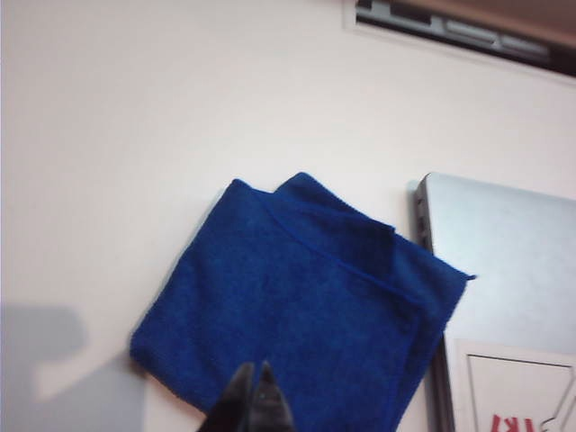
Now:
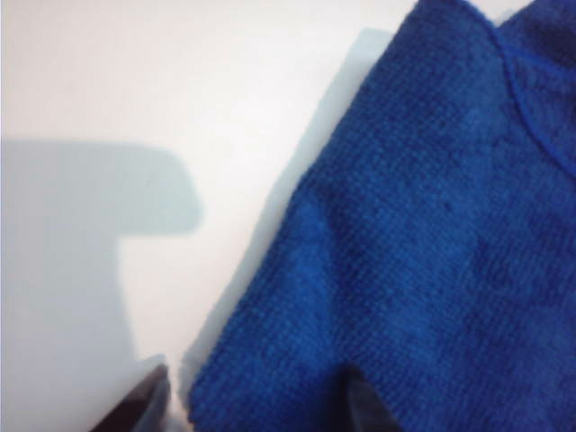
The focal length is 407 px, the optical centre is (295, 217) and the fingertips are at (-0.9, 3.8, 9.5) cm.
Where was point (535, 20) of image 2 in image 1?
[291, 183]
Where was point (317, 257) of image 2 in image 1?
[187, 281]
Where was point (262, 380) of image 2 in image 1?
[161, 332]
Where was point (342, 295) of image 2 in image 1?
[200, 296]
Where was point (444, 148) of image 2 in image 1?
[240, 234]
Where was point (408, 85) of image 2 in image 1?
[224, 213]
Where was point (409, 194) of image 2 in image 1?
[227, 253]
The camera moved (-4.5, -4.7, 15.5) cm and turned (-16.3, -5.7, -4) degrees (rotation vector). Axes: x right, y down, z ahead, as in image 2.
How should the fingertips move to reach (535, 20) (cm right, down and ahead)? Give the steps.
Same point in image 1: (291, 183)
Lens distortion: small
Without the rotation = (291, 183) rotated by (16.3, 5.7, 4) degrees = (340, 61)
Parallax in x = 340 - 535 = -195 px
Pixels from centre = 340 - 295 = 45 px
Depth = (focal length * move right - pixels from centre * move ahead) / parallax = (407 * (-4.5) - 45 * 15.5) / (-195) = (-1831.5 - 697.5) / (-195) = -2529 / (-195) = 13.0 cm
Right of the camera = (x - centre x) * depth / focal length = (535 - 295) * 13.0 / 407 = 7.7 cm
Down from the camera = (y - centre y) * depth / focal length = (20 - 217) * 13.0 / 407 = -6.3 cm
Offset = (right, down, depth) - fingertips = (7.7, -6.3, 13.0) - (-0.9, 3.8, 9.5) = (8.6, -10.1, 3.5) cm
Between the fingers? no
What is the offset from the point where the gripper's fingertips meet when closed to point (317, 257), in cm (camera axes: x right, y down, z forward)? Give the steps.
Same point in image 1: (187, 281)
Lens distortion: small
Without the rotation = (187, 281) rotated by (16.3, 5.7, 4) degrees = (230, 158)
Parallax in y = 158 - 257 = -99 px
Pixels from centre = 158 - 217 = -59 px
Depth = (focal length * move down - pixels from centre * move ahead) / parallax = (407 * (-4.7) - (-59) * 15.5) / (-99) = (-1912.9 - (-914.5)) / (-99) = -998.4 / (-99) = 10.1 cm
Right of the camera = (x - centre x) * depth / focal length = (317 - 295) * 10.1 / 407 = 0.5 cm
Down from the camera = (y - centre y) * depth / focal length = (257 - 217) * 10.1 / 407 = 1.0 cm
Offset = (right, down, depth) - fingertips = (0.5, 1.0, 10.1) - (-0.9, 3.8, 9.5) = (1.4, -2.8, 0.6) cm
Between the fingers? no
